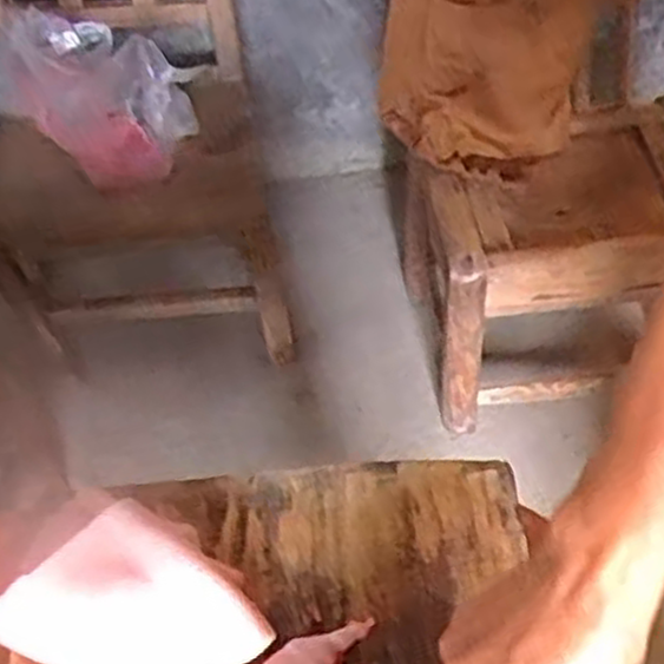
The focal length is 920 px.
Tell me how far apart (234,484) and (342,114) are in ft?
3.504

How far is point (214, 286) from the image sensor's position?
1.269 m

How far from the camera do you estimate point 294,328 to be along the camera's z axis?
1.368 meters

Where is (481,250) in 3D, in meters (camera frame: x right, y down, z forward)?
(0.177, -0.093, 1.080)

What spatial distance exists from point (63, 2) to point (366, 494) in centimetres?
99.8

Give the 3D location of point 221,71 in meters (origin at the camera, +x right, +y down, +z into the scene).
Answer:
(-0.137, -0.333, 1.285)

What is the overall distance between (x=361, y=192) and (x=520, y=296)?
563 millimetres

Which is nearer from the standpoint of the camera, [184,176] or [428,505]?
[428,505]

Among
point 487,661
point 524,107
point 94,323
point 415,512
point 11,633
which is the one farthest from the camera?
point 94,323

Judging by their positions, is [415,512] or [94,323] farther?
[94,323]

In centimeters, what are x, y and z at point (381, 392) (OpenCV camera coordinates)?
(7.9, 9.5, 142.0)

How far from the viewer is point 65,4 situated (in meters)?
1.310

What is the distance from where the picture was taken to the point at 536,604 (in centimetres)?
33.1

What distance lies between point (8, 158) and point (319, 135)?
55.4cm

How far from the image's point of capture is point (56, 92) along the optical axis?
1111mm

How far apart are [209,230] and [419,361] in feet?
1.367

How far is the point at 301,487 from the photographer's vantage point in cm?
53.1

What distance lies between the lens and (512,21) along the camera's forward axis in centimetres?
107.2

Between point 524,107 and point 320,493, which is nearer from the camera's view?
point 320,493

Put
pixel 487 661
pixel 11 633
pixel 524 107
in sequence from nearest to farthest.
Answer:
pixel 487 661
pixel 11 633
pixel 524 107

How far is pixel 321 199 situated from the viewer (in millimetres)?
1601

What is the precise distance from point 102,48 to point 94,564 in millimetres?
778

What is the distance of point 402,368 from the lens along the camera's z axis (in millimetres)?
1430
